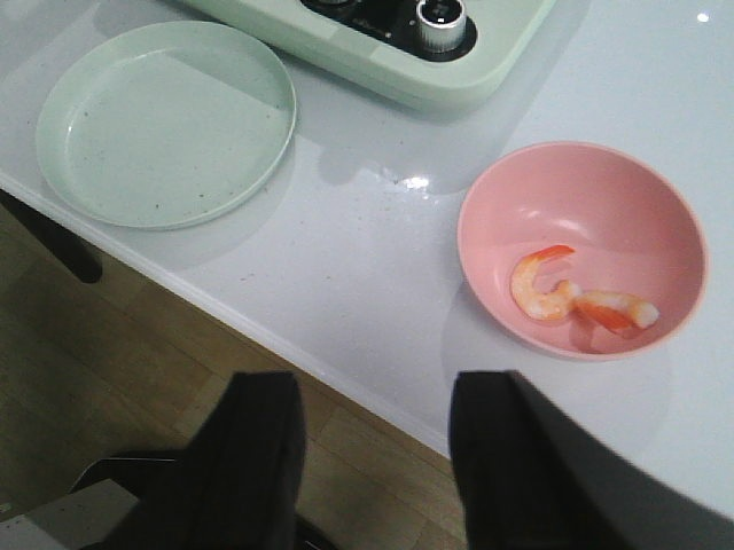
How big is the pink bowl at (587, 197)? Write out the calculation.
True span ≈ 13.4 cm
Edges: (459, 250), (705, 250)
Span in pixels = 705 - 459 = 246 px
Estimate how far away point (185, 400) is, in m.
1.13
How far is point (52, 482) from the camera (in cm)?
107.7
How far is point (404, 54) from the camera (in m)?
0.38
